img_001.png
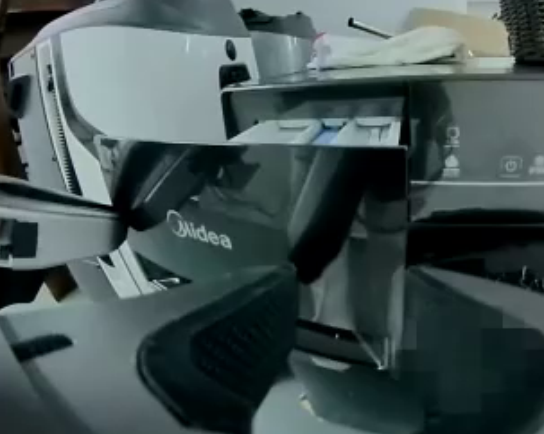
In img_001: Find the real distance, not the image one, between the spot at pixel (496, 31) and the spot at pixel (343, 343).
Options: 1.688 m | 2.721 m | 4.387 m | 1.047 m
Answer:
1.688 m
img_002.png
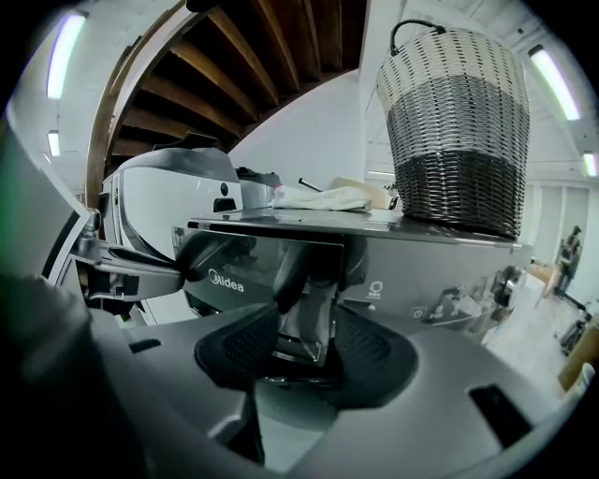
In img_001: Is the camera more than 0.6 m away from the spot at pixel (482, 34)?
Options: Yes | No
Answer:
Yes
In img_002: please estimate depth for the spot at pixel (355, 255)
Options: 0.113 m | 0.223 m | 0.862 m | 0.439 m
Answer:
0.113 m
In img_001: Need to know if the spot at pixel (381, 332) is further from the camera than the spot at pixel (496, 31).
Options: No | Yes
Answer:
No
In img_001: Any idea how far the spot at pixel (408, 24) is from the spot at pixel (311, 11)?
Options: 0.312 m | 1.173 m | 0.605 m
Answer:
0.605 m
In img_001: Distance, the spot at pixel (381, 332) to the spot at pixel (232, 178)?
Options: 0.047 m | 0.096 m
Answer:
0.096 m
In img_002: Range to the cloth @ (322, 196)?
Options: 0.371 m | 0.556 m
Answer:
0.371 m
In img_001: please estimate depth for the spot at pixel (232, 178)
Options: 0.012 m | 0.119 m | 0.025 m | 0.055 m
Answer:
0.119 m
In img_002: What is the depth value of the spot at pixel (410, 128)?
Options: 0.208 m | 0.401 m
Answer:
0.208 m
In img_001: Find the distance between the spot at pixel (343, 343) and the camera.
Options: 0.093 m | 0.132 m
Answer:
0.132 m
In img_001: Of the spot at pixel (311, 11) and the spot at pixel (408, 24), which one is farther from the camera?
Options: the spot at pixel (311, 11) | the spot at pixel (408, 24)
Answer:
the spot at pixel (311, 11)
